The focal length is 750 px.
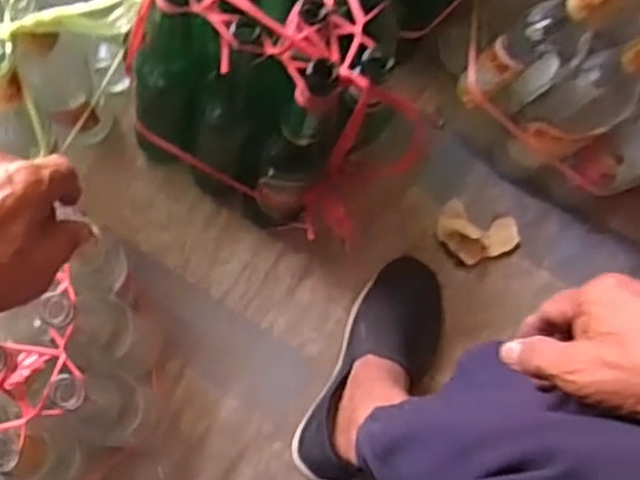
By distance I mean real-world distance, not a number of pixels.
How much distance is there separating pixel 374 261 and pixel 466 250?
0.103 meters

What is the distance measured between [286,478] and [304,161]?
1.086 ft

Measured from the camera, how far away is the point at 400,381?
75.3 cm

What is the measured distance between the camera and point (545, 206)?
93.2 centimetres

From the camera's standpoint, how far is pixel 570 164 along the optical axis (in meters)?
0.889

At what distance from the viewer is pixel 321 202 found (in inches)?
30.15

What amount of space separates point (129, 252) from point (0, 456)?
1.152 feet

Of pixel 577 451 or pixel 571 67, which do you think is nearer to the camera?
pixel 577 451

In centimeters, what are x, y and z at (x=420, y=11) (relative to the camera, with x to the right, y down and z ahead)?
(9.4, -22.8, 83.9)

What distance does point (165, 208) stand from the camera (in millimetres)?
839

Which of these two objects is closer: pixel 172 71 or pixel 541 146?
pixel 172 71

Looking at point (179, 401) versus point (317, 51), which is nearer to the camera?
point (317, 51)

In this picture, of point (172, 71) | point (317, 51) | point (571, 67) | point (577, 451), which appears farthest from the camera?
point (571, 67)

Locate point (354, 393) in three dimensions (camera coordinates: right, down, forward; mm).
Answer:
(32, 153, 759)

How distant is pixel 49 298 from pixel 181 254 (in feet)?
0.965

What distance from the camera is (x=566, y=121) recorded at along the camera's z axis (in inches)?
33.63

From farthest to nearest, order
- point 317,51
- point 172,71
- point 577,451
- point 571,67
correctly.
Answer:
point 571,67 → point 172,71 → point 317,51 → point 577,451

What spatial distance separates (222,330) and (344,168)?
21.3 centimetres

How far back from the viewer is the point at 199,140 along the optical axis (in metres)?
0.746

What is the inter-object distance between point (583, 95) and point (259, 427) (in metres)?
0.461

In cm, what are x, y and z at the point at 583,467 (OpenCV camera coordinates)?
(12.5, 11.3, 39.1)

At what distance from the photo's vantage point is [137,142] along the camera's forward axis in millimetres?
847

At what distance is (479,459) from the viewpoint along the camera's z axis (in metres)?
0.459
